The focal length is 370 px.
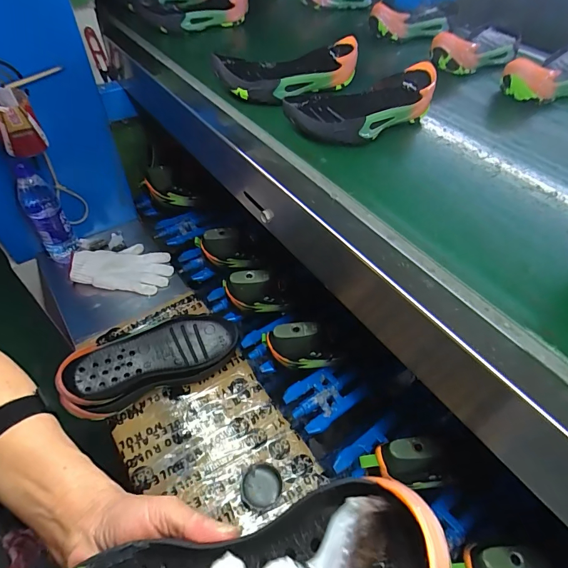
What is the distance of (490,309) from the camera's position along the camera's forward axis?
1.043 feet

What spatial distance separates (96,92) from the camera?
72.4 cm

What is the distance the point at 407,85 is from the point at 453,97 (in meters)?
0.161

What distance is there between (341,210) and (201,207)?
649 millimetres

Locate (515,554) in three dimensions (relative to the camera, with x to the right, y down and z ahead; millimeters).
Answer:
(280, 328, 451)

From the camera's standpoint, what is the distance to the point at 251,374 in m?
0.667

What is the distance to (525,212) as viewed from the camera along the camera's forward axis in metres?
0.407

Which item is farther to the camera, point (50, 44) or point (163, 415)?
point (50, 44)

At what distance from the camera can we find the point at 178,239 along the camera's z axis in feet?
3.051

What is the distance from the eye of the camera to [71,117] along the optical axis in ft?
2.564

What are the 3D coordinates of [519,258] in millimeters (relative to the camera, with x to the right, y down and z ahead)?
(228, -25, 361)

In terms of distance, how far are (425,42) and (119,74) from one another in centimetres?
60.6

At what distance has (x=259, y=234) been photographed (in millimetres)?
786

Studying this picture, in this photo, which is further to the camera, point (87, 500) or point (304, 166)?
point (304, 166)

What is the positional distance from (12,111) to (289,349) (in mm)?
595

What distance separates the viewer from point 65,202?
2.595 feet

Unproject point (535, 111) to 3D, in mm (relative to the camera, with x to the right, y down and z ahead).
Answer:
(386, -265, 571)

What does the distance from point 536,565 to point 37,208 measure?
0.967 metres

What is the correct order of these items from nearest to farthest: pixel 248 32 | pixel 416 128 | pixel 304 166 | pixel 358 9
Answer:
1. pixel 304 166
2. pixel 416 128
3. pixel 248 32
4. pixel 358 9

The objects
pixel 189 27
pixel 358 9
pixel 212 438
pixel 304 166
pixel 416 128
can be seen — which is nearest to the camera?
pixel 304 166

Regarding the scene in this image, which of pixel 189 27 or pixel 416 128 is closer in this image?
pixel 416 128

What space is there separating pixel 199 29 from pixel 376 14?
33.6 cm

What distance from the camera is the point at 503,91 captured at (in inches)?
22.97
